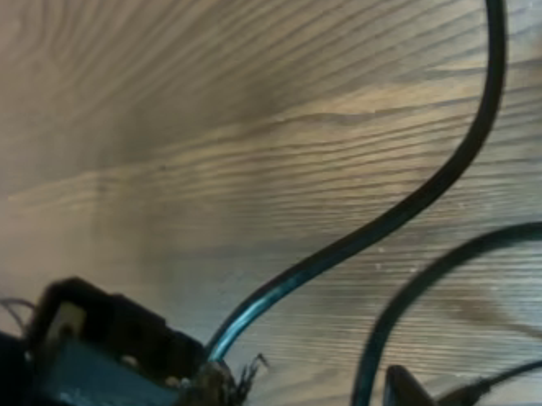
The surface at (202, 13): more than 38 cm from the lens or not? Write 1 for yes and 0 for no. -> 0
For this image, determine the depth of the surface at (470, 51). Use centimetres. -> ~22 cm
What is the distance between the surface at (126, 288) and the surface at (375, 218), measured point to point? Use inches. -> ~10 in
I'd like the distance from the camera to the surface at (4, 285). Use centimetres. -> ~59 cm
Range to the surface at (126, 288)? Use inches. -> ~18 in
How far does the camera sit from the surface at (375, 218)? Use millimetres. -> ~275 mm
